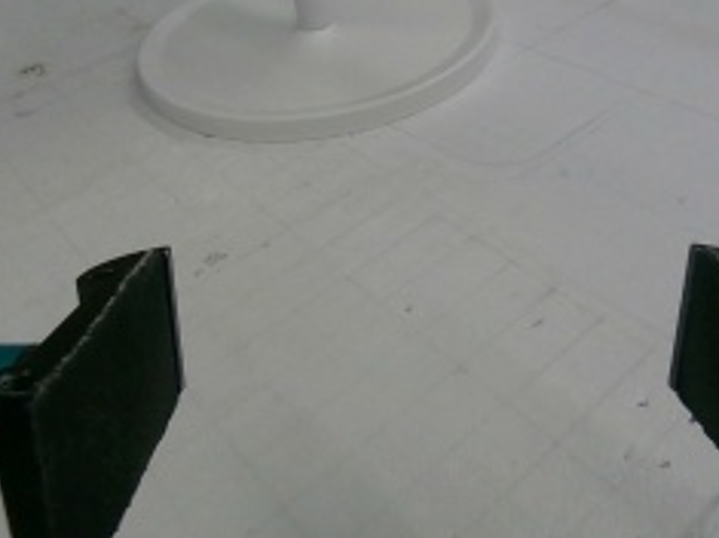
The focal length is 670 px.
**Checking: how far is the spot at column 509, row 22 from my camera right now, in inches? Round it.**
Looks like 15 in.

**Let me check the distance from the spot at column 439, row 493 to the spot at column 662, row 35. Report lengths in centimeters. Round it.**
Close to 29 cm.

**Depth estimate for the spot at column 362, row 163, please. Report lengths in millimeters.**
301 mm.

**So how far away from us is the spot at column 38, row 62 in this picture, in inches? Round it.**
17 in, roughly.

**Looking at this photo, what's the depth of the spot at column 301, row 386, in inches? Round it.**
It's roughly 9 in from the lens.

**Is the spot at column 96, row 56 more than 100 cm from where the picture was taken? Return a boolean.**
false

